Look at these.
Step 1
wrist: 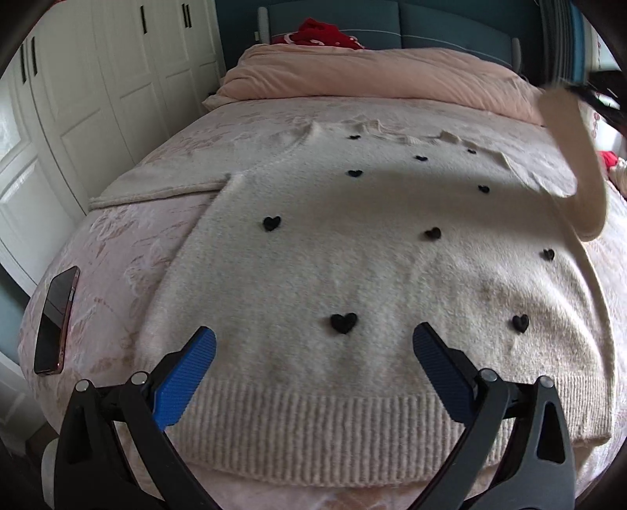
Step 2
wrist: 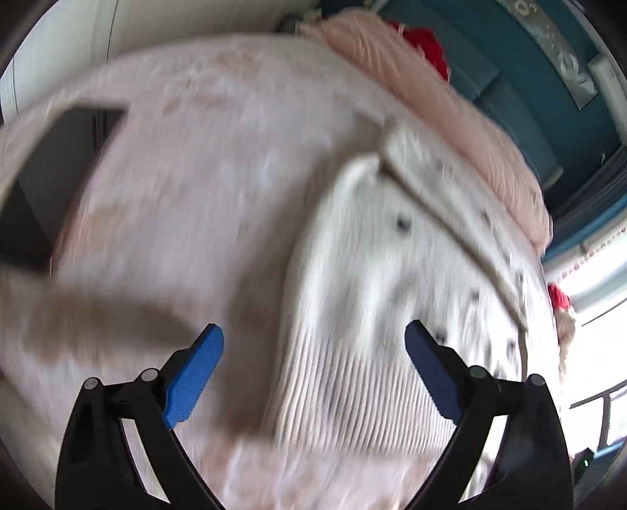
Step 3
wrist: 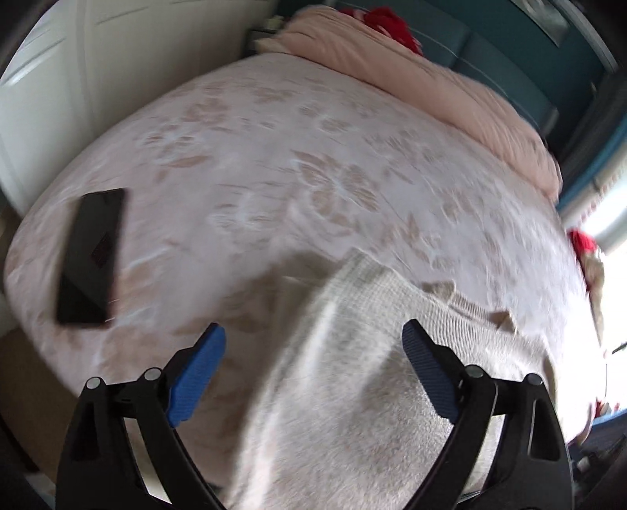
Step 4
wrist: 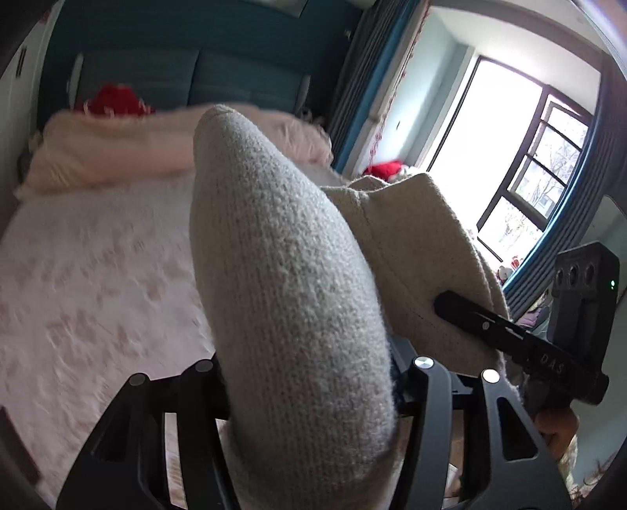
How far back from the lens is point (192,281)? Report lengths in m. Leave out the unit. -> 0.508
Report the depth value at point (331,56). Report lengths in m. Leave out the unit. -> 1.735
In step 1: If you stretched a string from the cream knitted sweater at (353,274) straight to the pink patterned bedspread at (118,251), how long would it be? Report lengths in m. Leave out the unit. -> 0.320
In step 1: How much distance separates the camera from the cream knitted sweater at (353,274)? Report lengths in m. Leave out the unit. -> 0.209
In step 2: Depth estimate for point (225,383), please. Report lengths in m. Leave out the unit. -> 0.116
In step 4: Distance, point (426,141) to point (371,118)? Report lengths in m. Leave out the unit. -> 0.867
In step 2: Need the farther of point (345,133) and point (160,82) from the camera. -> point (345,133)
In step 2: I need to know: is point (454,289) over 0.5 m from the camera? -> no
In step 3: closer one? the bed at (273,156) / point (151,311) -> point (151,311)
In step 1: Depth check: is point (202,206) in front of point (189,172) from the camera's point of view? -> yes
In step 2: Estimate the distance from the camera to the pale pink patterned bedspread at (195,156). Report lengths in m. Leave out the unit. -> 0.172
